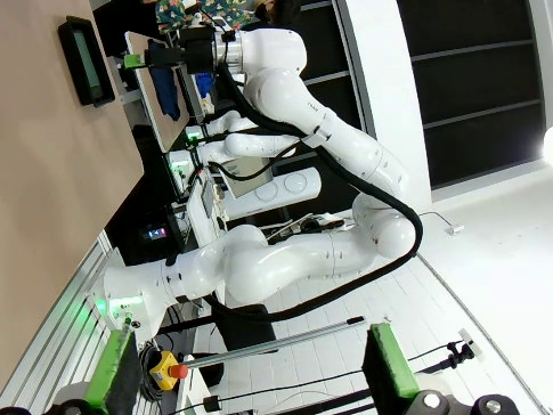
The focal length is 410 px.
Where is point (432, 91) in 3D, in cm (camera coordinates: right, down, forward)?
(200.3, -148.0, 489.0)

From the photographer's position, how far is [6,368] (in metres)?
0.313

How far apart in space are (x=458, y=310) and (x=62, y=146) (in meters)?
3.543

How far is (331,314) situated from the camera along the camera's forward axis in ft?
12.650

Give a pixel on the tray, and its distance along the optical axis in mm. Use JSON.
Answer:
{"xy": [86, 58], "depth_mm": 731}

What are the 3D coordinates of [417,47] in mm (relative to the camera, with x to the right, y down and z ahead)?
(1770, -1990, 4675)

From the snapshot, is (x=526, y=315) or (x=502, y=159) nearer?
(x=526, y=315)

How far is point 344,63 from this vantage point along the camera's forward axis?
15.627 ft

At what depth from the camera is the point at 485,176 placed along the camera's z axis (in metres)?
5.292

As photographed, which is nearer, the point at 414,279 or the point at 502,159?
the point at 414,279

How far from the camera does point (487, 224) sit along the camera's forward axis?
4.472 metres

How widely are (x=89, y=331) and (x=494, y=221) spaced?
4.747 meters

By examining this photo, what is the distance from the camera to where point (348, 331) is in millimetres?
3650

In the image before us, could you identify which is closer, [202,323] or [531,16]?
[202,323]

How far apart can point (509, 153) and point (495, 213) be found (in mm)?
1320

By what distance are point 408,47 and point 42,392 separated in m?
5.123

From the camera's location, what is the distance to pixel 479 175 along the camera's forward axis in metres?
5.363

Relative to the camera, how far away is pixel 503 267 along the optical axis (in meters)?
3.667
